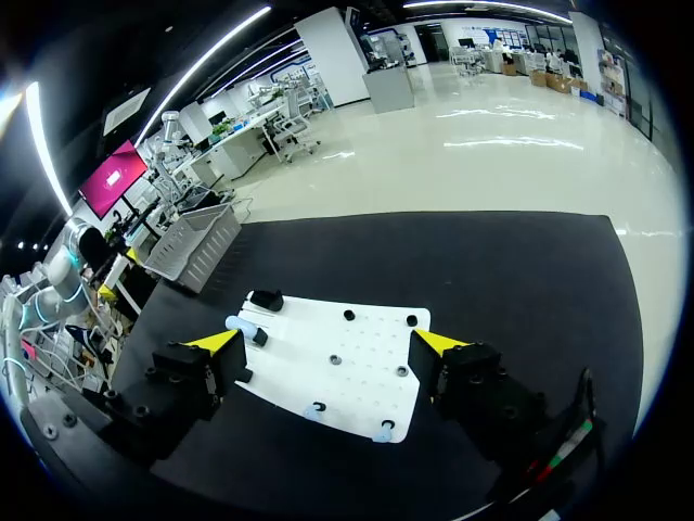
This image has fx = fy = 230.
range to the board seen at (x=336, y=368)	0.8 feet
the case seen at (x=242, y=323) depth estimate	1.0 feet
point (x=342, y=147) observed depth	9.1 feet
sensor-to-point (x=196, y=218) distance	2.1 feet
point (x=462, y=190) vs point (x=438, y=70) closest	point (x=462, y=190)
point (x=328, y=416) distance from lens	0.7 feet
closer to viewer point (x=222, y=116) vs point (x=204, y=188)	point (x=204, y=188)
